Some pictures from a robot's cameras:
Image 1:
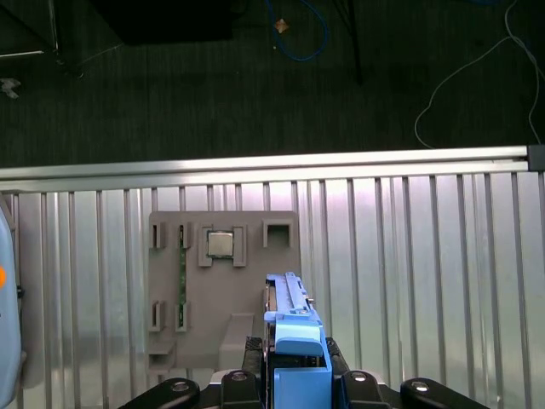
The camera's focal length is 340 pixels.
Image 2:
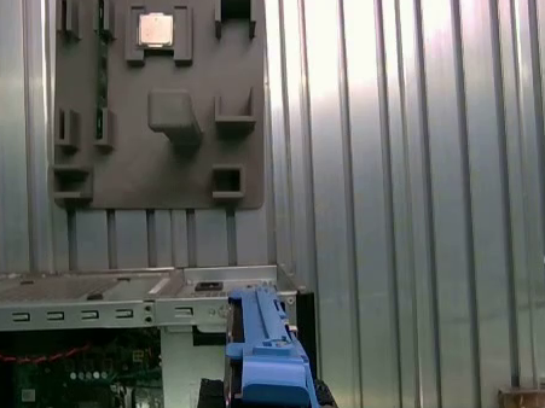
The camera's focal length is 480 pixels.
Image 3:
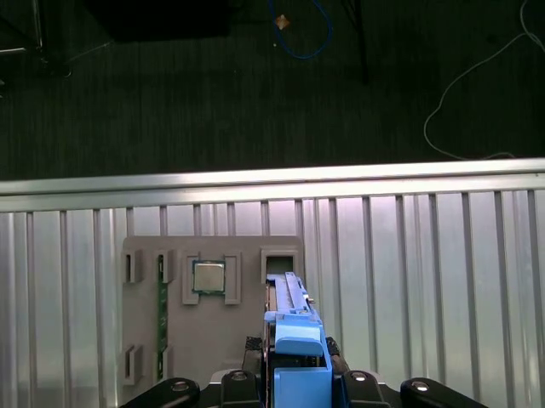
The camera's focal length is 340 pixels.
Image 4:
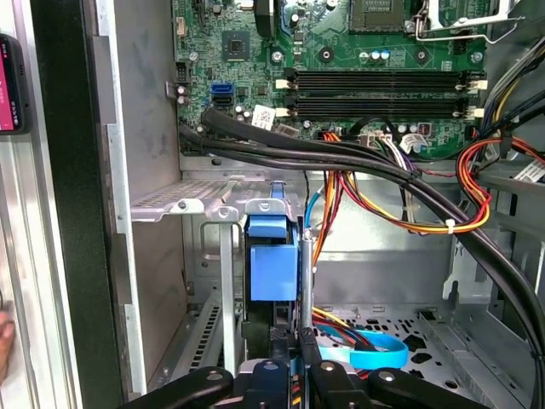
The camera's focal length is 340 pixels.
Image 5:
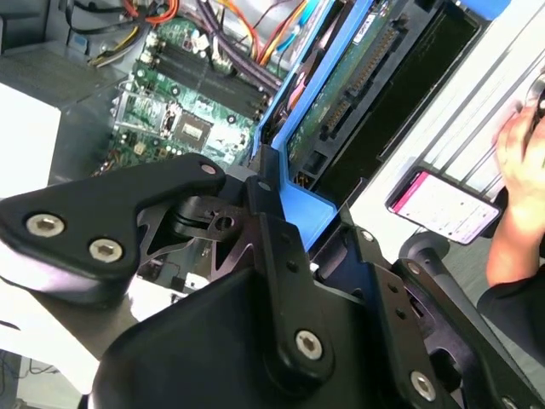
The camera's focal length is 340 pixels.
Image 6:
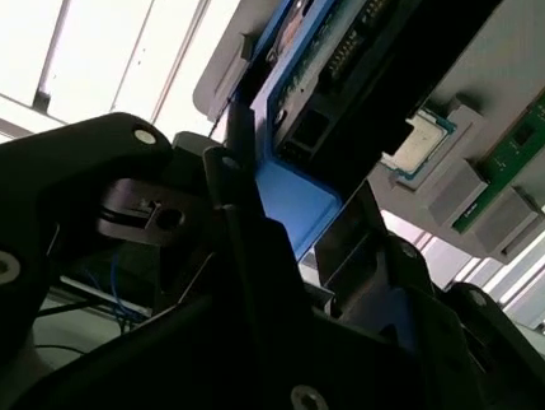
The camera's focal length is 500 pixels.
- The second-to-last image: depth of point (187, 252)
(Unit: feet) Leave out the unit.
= 1.4
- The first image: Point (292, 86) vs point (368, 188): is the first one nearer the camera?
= No
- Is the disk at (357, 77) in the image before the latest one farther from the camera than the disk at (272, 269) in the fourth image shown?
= No
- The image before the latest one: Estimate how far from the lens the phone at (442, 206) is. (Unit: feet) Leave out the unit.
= 1.6
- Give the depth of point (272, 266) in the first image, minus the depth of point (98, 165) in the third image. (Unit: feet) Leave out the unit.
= -2.4
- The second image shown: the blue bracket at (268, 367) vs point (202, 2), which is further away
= point (202, 2)
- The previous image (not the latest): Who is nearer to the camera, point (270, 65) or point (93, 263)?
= point (93, 263)
